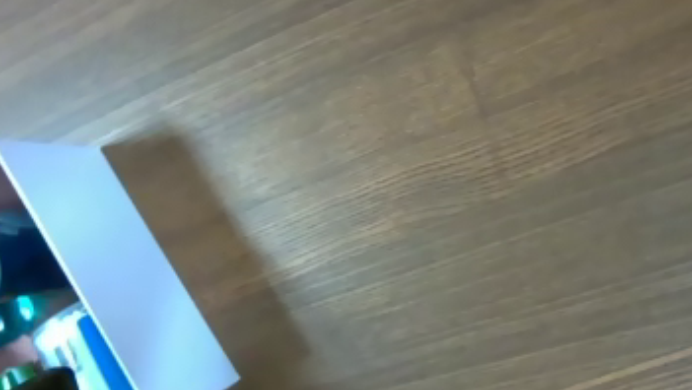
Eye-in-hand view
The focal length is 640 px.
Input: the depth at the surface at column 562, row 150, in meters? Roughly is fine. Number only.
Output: 0.37
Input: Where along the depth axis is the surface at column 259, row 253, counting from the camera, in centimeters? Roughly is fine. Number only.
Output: 43
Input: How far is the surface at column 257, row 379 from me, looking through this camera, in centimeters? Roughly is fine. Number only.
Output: 43
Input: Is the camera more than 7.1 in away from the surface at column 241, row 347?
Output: Yes
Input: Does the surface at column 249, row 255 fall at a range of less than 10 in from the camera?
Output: No
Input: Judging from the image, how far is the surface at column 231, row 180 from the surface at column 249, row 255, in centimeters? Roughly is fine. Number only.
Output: 5
